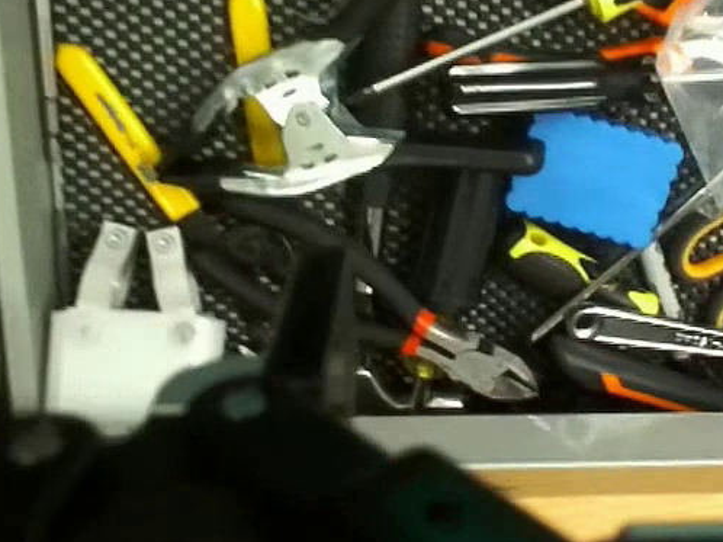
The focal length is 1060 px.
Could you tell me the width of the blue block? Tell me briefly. Something like 5.3 cm.
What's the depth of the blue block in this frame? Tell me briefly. Roughly 43.5 cm from the viewpoint.
